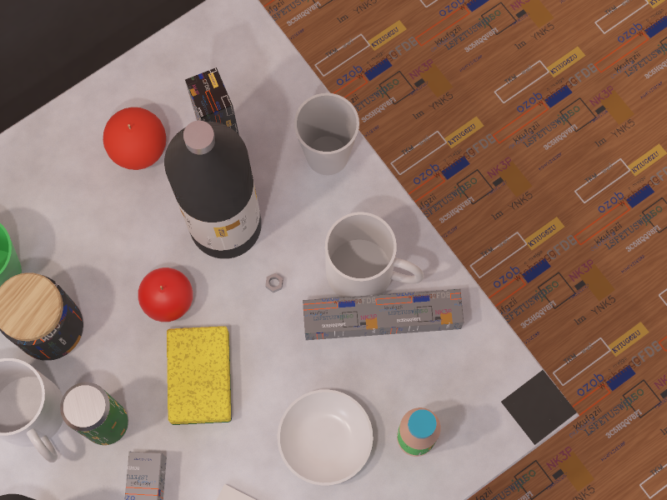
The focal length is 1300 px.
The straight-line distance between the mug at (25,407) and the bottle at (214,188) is 1.3ft.
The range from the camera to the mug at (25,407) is 5.0ft.
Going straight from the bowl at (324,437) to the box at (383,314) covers 0.5ft.
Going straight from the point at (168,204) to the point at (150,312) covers 0.5ft.
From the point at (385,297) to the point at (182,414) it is 0.9ft.
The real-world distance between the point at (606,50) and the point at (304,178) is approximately 3.2ft.
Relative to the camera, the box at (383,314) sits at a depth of 4.9ft.
